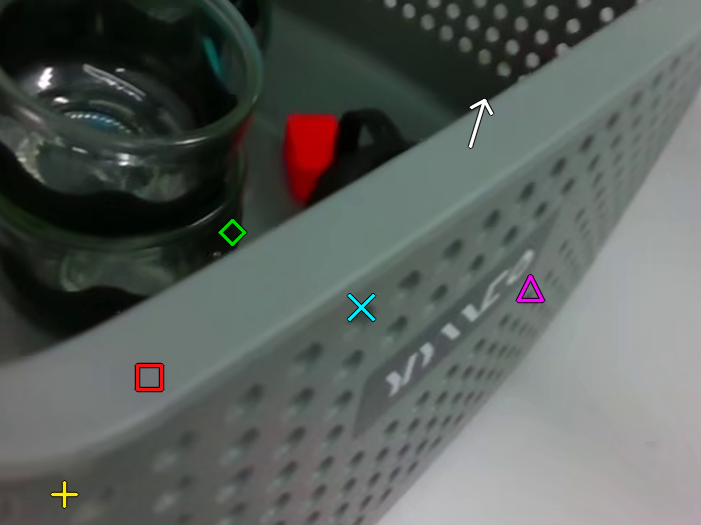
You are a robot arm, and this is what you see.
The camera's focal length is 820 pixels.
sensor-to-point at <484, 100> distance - 0.342 meters
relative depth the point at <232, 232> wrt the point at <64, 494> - 0.172 meters
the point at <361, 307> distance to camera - 0.109 meters
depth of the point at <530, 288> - 0.184 meters
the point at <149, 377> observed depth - 0.069 meters
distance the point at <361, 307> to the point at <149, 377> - 0.044 meters
